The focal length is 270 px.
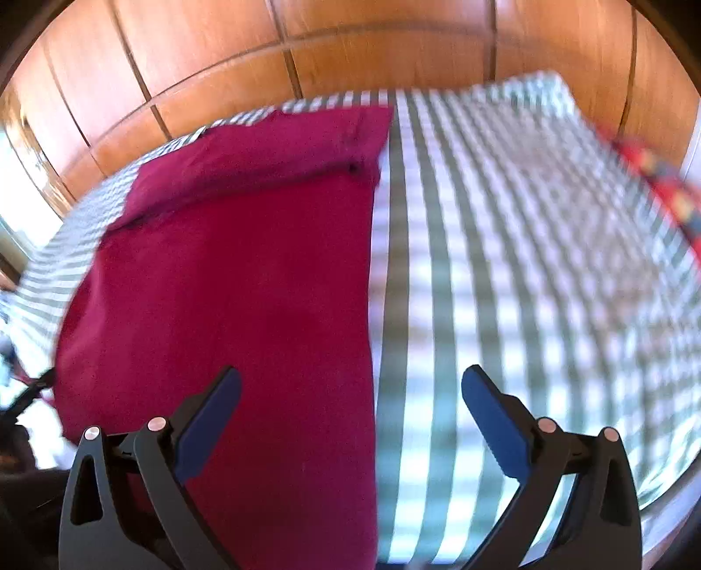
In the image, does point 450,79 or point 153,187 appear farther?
point 450,79

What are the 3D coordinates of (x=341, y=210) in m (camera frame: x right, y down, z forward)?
(-0.007, -0.074, 0.226)

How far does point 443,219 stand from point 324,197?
10.6 cm

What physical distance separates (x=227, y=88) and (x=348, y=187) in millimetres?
500

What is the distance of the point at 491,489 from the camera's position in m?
0.114

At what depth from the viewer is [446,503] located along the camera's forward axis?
0.382 feet

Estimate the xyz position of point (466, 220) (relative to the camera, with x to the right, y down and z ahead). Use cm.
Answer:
(9.7, -6.3, 20.5)

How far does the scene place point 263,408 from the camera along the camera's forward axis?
15.7cm

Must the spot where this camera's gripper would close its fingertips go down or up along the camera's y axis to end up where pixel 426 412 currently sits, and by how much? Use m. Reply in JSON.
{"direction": "down", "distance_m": 0.032}

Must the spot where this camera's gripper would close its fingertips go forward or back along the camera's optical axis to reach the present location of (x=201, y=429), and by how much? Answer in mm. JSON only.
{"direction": "back", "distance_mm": 59}

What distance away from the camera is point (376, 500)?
123mm

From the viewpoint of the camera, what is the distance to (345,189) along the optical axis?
23.6cm

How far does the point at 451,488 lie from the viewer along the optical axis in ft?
0.395

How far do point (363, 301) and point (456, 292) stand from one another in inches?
2.55

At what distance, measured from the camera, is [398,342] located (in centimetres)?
16.9

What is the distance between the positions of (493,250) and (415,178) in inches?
4.17

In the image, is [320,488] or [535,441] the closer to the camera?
[535,441]

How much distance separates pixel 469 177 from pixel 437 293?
0.458ft

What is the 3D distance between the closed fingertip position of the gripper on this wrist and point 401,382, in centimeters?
4.4

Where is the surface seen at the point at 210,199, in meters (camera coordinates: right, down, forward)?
(-0.161, -0.112, 0.271)

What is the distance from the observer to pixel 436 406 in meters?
0.147

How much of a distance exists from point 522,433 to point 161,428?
0.353 ft

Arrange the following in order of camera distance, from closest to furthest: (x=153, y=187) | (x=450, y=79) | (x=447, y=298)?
(x=447, y=298) < (x=153, y=187) < (x=450, y=79)

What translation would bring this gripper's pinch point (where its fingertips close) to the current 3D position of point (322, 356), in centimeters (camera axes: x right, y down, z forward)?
(-1.8, 0.1, 4.0)

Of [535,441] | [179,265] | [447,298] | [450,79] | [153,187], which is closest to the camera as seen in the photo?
[535,441]

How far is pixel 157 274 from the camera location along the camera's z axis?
236mm
